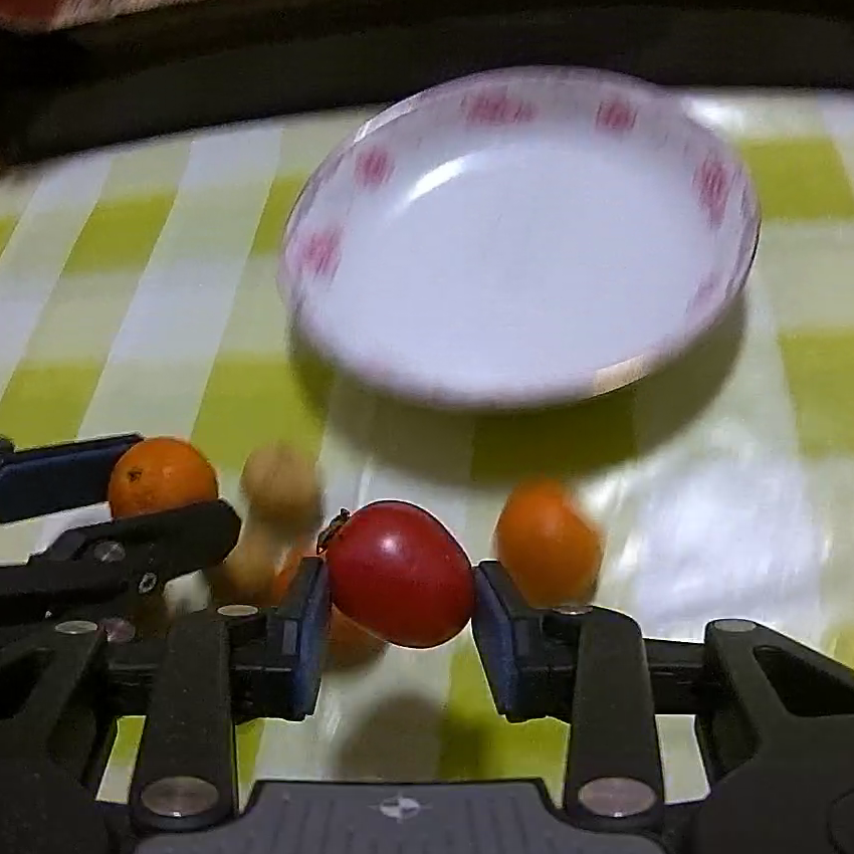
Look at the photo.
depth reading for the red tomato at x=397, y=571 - 13.4 centimeters
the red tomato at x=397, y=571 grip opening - 2.5 centimeters
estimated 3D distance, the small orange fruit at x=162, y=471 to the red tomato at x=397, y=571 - 7.7 centimeters
